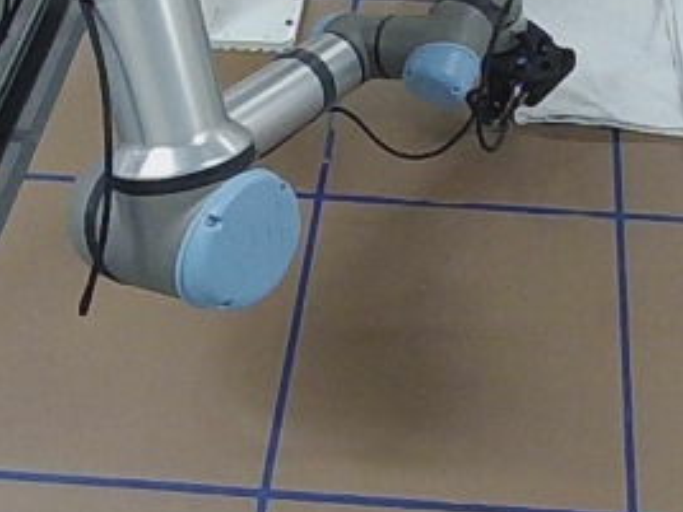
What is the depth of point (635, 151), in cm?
131.0
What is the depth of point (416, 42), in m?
1.036
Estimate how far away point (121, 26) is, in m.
0.672
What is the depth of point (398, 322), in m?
1.147
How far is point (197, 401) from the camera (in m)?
1.085
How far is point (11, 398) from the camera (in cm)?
108.9
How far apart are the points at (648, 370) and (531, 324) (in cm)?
14.9
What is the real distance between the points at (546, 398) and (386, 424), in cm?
18.7
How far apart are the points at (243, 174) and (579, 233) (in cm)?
59.5
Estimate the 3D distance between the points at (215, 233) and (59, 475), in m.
0.493
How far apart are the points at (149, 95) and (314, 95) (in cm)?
33.1
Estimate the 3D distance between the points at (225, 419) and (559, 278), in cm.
43.8
